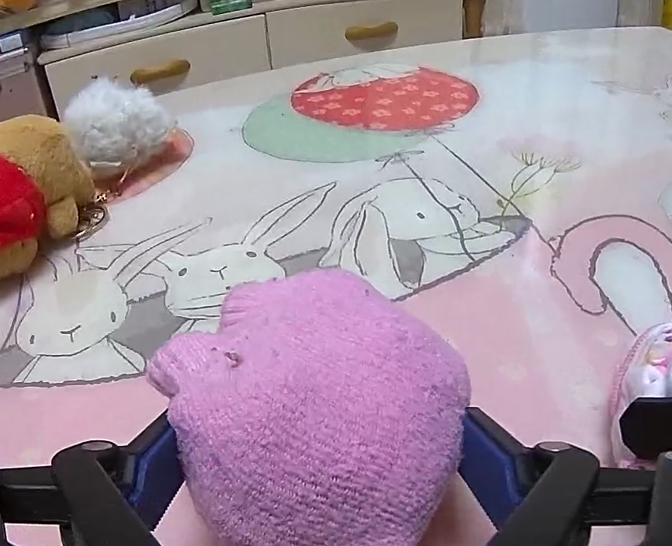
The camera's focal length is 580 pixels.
<question>the depth at the surface at x=76, y=268?
[1] 219 millimeters [2] 130 millimeters [3] 370 millimeters</question>
<answer>1</answer>
<question>Give me the depth of the surface at x=510, y=485.
[1] 101 millimeters [2] 154 millimeters [3] 66 millimeters [4] 235 millimeters</question>
<answer>1</answer>
<question>Tell me: the surface at x=268, y=210 or the surface at x=641, y=128, which is nearer the camera?
[1] the surface at x=268, y=210 [2] the surface at x=641, y=128</question>
<answer>1</answer>
<question>Let me know the depth of the surface at x=237, y=268.
[1] 338 millimeters [2] 85 millimeters [3] 213 millimeters [4] 135 millimeters</question>
<answer>3</answer>
<question>Compare the surface at x=512, y=26 with the surface at x=327, y=169: which one is closer to the camera?
[1] the surface at x=512, y=26 [2] the surface at x=327, y=169</question>
<answer>2</answer>
